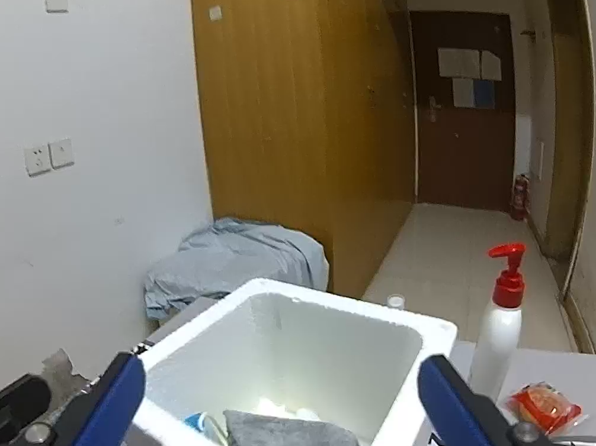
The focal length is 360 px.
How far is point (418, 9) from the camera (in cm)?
283.1
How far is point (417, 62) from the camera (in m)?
3.082
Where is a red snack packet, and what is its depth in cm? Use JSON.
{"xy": [541, 404], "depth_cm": 29.1}
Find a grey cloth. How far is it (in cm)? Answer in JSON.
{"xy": [231, 252], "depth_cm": 141.3}
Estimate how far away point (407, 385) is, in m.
0.184
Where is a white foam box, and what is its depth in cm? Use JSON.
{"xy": [343, 359], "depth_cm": 27.2}
